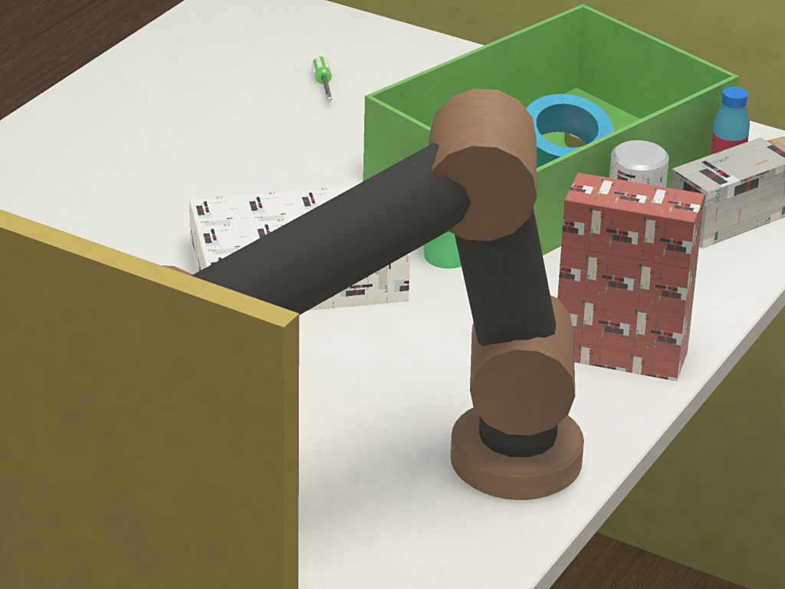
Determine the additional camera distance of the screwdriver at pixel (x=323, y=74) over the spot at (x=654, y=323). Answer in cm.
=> My estimate is 57 centimeters.
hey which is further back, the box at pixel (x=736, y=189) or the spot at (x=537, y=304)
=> Farther: the box at pixel (x=736, y=189)
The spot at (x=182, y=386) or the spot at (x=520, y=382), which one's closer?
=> The closer one is the spot at (x=182, y=386).
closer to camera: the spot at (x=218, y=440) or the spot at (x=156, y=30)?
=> The spot at (x=218, y=440) is the nearer one.
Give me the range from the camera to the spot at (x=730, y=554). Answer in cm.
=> Its depth is about 368 centimeters.
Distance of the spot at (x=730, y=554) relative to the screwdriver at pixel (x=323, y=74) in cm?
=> Estimated: 107 centimeters.
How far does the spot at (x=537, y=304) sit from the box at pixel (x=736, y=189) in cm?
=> ~56 centimeters
